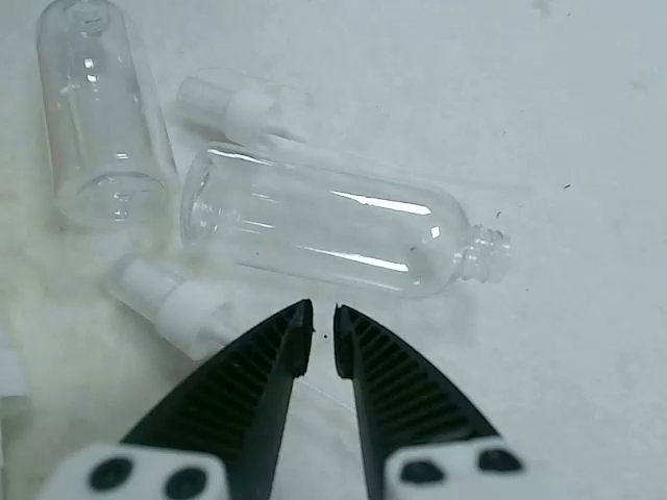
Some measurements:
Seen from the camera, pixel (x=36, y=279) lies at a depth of 18.0 cm.
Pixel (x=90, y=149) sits 18.8 cm from the camera.
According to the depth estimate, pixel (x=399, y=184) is 21.2 cm from the camera.
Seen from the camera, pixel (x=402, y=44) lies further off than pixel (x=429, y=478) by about 17.9 cm.
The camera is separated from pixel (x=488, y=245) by 20.2 cm.
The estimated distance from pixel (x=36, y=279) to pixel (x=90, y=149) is 5.4 cm.
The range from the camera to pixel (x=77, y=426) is 16.1 cm.
